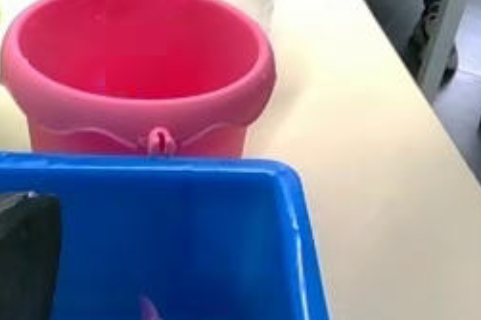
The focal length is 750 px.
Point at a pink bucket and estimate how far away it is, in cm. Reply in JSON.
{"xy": [142, 68], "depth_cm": 34.7}
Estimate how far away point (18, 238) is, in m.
0.079
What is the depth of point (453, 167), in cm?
42.0
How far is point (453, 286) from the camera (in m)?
0.340
